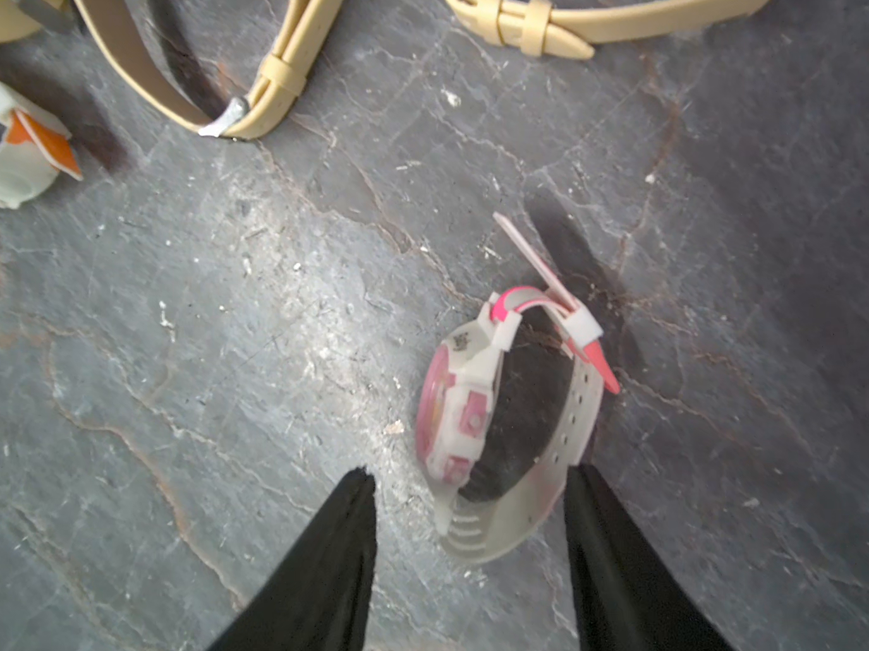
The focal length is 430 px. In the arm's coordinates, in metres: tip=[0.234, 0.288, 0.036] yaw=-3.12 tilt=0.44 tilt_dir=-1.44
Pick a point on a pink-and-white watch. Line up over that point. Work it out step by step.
Pink-and-white watch: at (449, 412)
Going straight down, the gripper lands at: (474, 450)
Gap right in the image ≈ -0.004 m
Gap up in the image ≈ 0.022 m
Image right, in the arm's axes = (cos(yaw), sin(yaw)) = (cos(-3.12), sin(-3.12)) = (-1.000, -0.022)
Image up, in the arm's axes = (-sin(yaw), cos(yaw)) = (0.022, -1.000)
Move = gap right · image right + gap up · image up = -0.004 · (-1.000, -0.022) + 0.022 · (0.022, -1.000) = (0.004, -0.022) m
New position = tip + move = (0.234, 0.288) + (0.004, -0.022) = (0.238, 0.266) m
Distance to move = √(0.004² + (-0.022)²) = 0.022 m
Lined up to begin with (within 0.02 m)? 0.022 ≥ 0.02, so no
